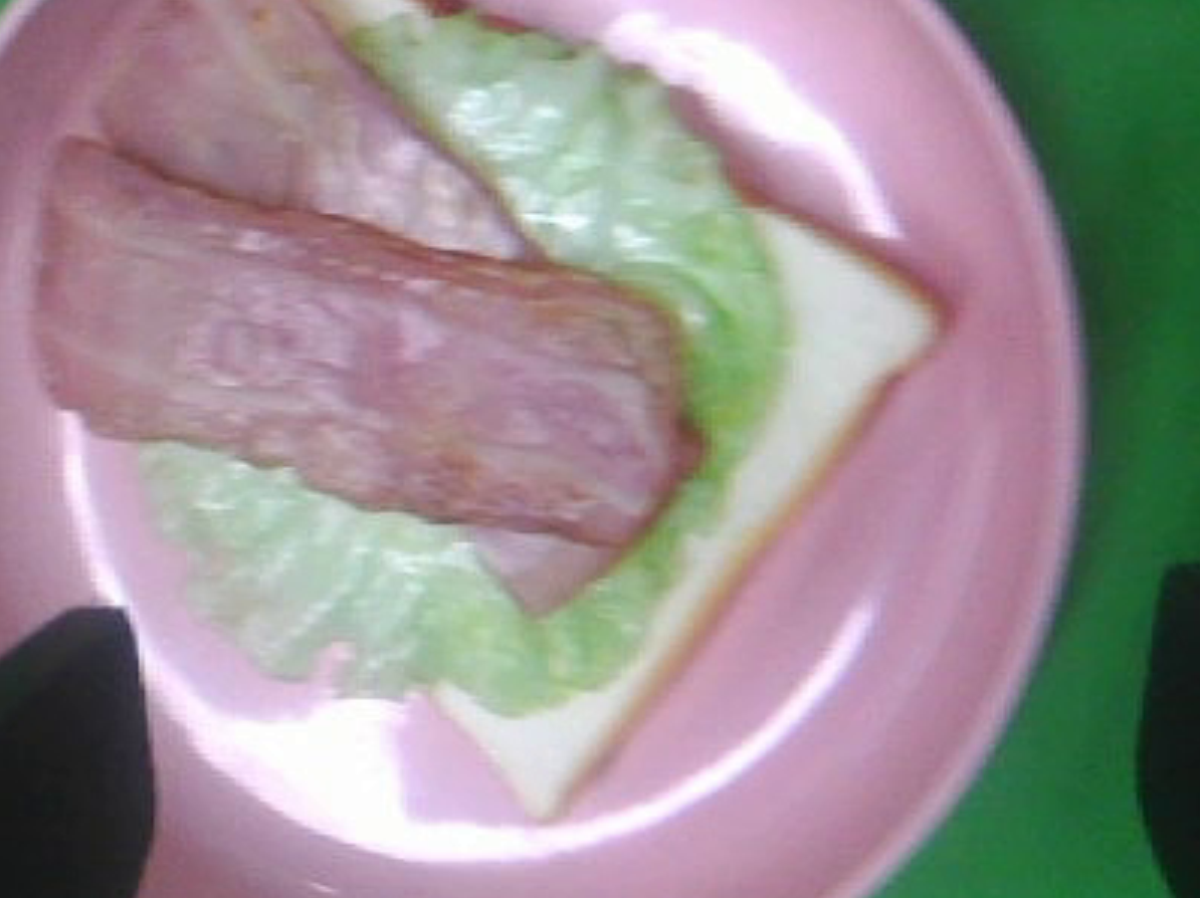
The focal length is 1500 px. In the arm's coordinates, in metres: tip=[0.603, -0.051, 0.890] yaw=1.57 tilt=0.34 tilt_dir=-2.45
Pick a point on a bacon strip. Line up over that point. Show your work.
Bacon strip: pixel (429, 381)
Spot straight below the gripper: (775, 418)
Offset right in the image ≈ -0.056 m
Offset up in the image ≈ 0.004 m
Image right, in the arm's axes = (cos(yaw), sin(yaw)) = (cos(1.57), sin(1.57)) = (0.001, 1.000)
Image up, in the arm's axes = (-sin(yaw), cos(yaw)) = (-1.000, 0.001)
Move = offset right × image right + offset up × image up = -0.056 × (0.001, 1.000) + 0.004 × (-1.000, 0.001) = (-0.004, -0.056) m
New position = tip + move = (0.603, -0.051) + (-0.004, -0.056) = (0.599, -0.107) m
Length of the move = √((-0.004)² + (-0.056)²) = 0.056 m
Lined up before moving (within 0.02 m)? 0.056 ≥ 0.02, so no
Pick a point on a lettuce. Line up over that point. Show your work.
Lettuce: pixel (583, 146)
Spot straight below the gripper: (775, 418)
Offset right in the image ≈ -0.032 m
Offset up in the image ≈ 0.043 m
Image right, in the arm's axes = (cos(yaw), sin(yaw)) = (cos(1.57), sin(1.57)) = (0.001, 1.000)
Image up, in the arm's axes = (-sin(yaw), cos(yaw)) = (-1.000, 0.001)
Move = offset right × image right + offset up × image up = -0.032 × (0.001, 1.000) + 0.043 × (-1.000, 0.001) = (-0.043, -0.032) m
New position = tip + move = (0.603, -0.051) + (-0.043, -0.032) = (0.560, -0.083) m
Length of the move = √((-0.043)² + (-0.032)²) = 0.054 m
Lined up before moving (within 0.02 m)? 0.054 ≥ 0.02, so no
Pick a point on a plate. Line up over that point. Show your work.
Plate: pixel (351, 878)
Spot straight below the gripper: (775, 418)
Offset right in the image ≈ -0.075 m
Offset up in the image ≈ -0.089 m
Image right, in the arm's axes = (cos(yaw), sin(yaw)) = (cos(1.57), sin(1.57)) = (0.001, 1.000)
Image up, in the arm's axes = (-sin(yaw), cos(yaw)) = (-1.000, 0.001)
Move = offset right × image right + offset up × image up = -0.075 × (0.001, 1.000) + (-0.089) × (-1.000, 0.001) = (0.089, -0.075) m
New position = tip + move = (0.603, -0.051) + (0.089, -0.075) = (0.692, -0.126) m
Length of the move = √(0.089² + (-0.075)²) = 0.116 m
Lined up before moving (within 0.02 m)? 0.116 ≥ 0.02, so no
